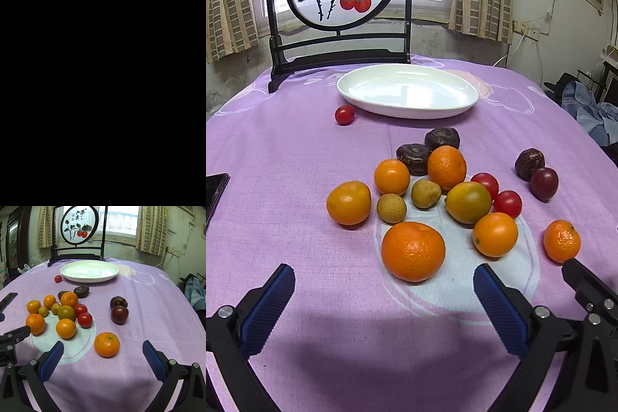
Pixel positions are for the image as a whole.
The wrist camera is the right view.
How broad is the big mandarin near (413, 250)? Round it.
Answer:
4 cm
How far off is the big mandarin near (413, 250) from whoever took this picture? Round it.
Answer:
14 cm
